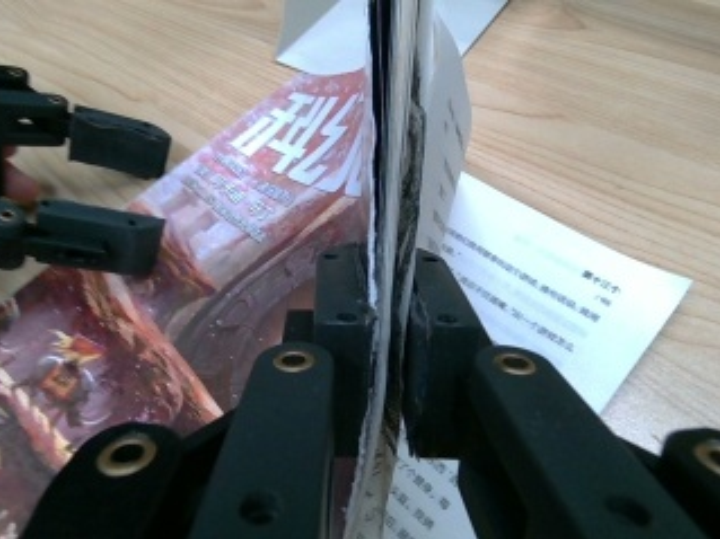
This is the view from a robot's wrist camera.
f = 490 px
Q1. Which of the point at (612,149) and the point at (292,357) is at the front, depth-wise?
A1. the point at (292,357)

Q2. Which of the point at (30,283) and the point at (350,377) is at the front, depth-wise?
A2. the point at (350,377)

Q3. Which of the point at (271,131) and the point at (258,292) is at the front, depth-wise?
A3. the point at (258,292)

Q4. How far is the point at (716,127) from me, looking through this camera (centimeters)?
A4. about 20.0 cm

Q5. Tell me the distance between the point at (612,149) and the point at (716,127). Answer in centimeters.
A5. about 4.1 cm

